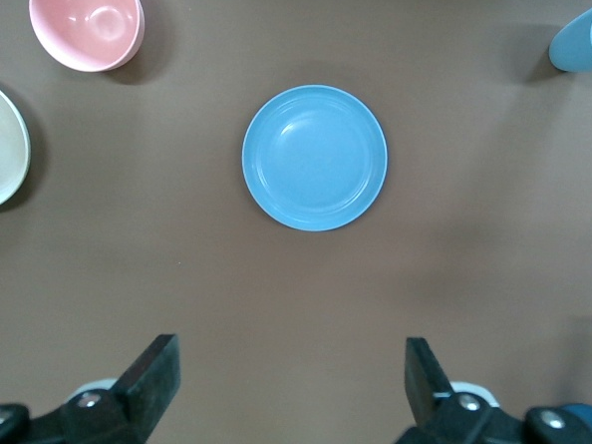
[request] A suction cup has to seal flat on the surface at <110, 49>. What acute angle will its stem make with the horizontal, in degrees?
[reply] 77
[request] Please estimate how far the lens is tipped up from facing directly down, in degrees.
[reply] 13
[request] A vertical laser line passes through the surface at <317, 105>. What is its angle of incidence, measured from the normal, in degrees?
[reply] 12
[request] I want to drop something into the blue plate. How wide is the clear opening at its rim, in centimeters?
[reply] 19
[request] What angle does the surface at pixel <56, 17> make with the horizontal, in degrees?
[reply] 48
